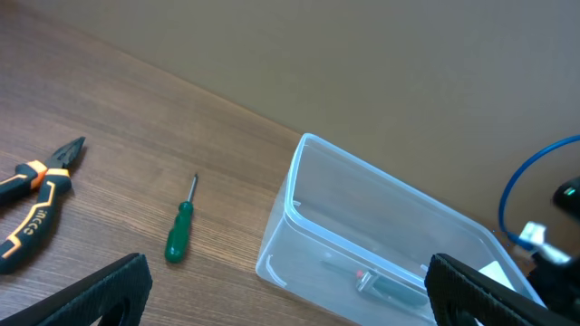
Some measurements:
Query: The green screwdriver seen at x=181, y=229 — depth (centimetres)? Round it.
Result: Maybe 28 centimetres.
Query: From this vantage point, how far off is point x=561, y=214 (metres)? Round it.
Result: 0.75 metres or so.
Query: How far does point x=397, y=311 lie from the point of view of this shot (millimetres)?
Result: I'd say 291 millimetres.
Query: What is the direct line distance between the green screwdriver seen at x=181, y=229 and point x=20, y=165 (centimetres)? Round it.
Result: I get 15 centimetres.
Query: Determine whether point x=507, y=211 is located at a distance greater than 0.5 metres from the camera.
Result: yes
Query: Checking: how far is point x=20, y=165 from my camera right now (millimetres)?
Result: The depth is 251 millimetres.
